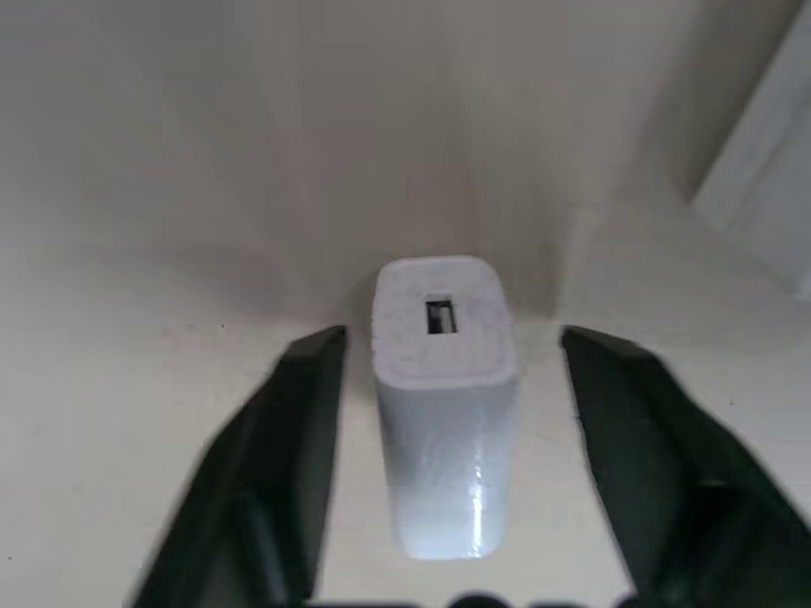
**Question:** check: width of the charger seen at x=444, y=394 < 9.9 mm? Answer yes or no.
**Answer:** no

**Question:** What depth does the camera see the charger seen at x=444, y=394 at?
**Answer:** 80 mm

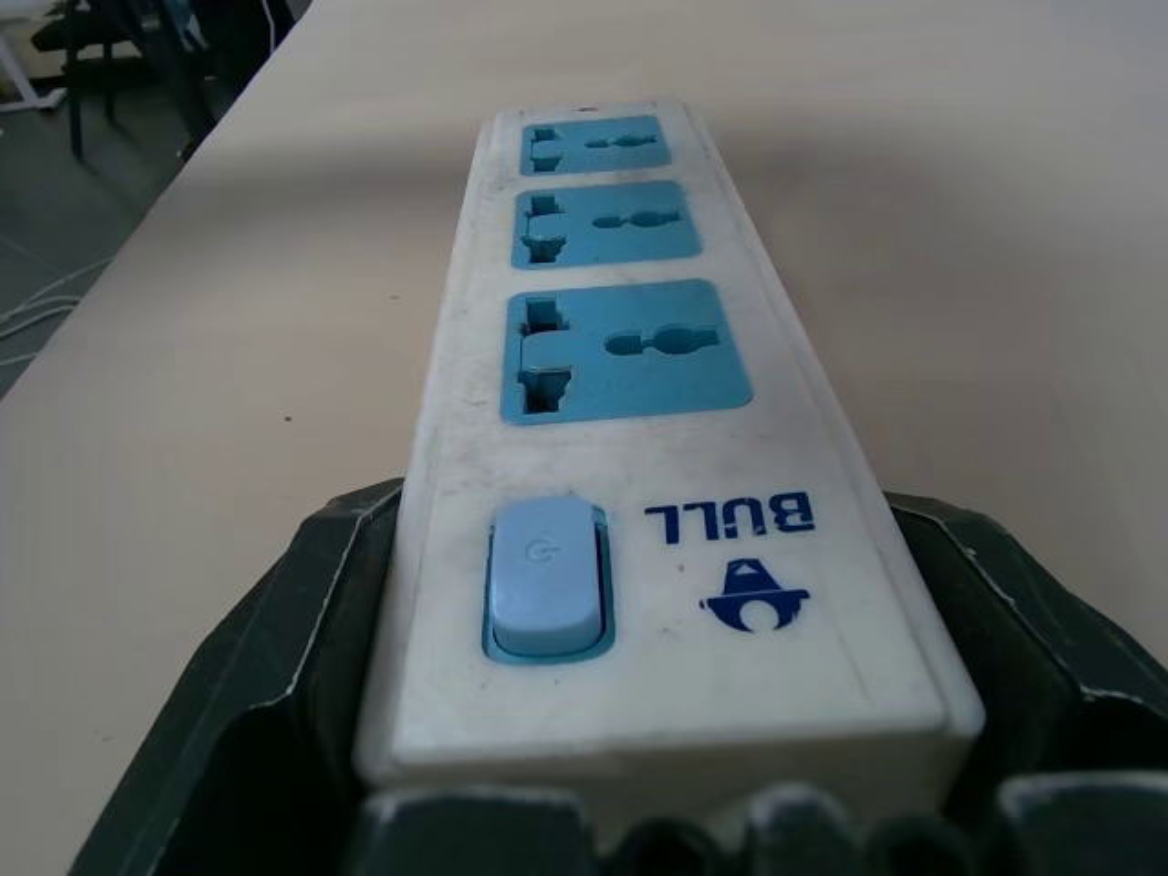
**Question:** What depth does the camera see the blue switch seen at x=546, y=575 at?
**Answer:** 68 mm

